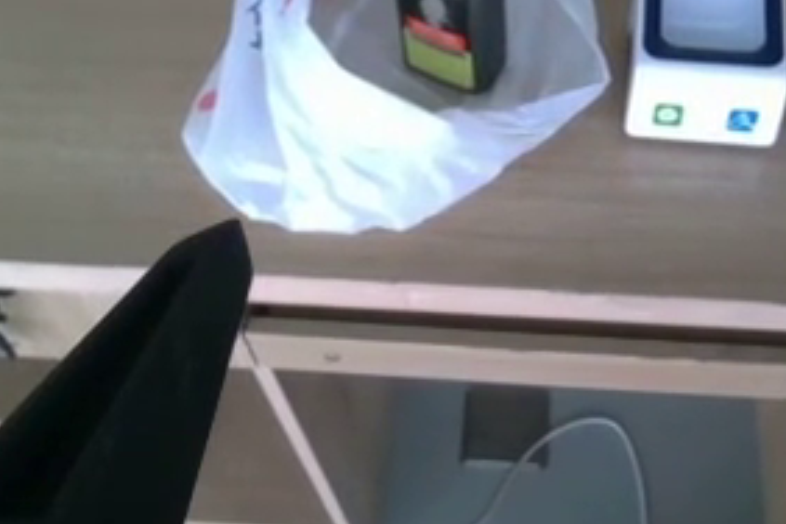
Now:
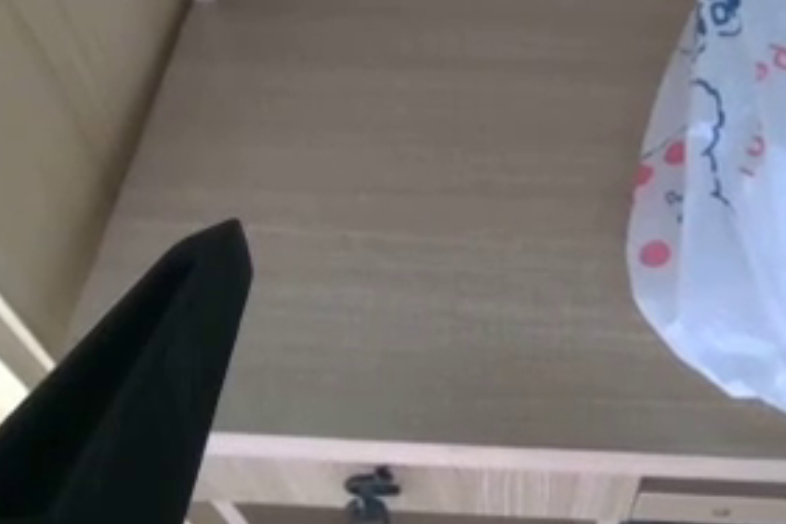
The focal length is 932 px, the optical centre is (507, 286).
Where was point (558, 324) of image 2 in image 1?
[140, 167]
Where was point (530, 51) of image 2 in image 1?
out of view
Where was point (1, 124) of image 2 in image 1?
out of view
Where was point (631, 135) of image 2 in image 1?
hidden
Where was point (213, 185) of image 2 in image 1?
out of view
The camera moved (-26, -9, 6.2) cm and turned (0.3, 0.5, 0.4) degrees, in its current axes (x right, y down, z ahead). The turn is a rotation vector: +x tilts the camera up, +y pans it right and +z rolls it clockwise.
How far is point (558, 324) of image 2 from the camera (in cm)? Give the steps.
Match in image 1: (140, 167)
Lens distortion: small
Corrected for the turn = (140, 167) rotated by (-0.3, -0.5, -0.4) degrees = (130, 174)
Parallax in x = 130 - 558 = -428 px
Pixels from centre = 130 - 507 = -377 px
Depth = (focal length · move right - pixels from centre · move ahead) / parallax = (932 · (-26) - (-377) · 6.2) / (-428) = (-24232 - (-2337.4)) / (-428) = -21894.6 / (-428) = 51.2 cm
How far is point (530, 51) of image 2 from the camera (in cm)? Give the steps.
Match in image 1: out of view, so can't triangulate
Estimated depth ≈ 63.1 cm
